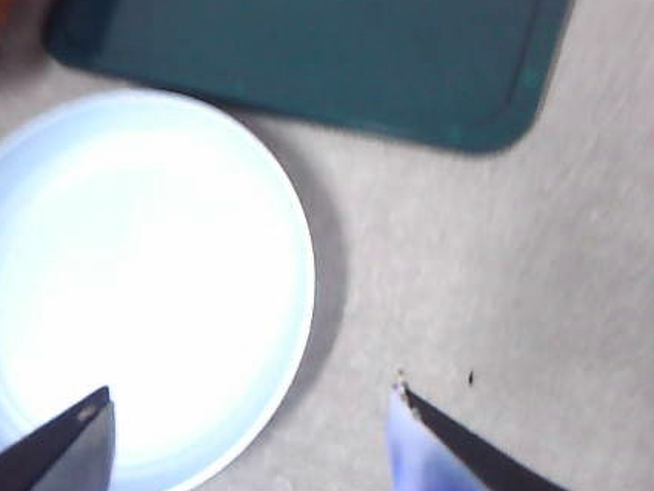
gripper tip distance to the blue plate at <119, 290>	23.6 cm
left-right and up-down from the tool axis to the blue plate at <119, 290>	left by 6.7 cm, down by 6.3 cm
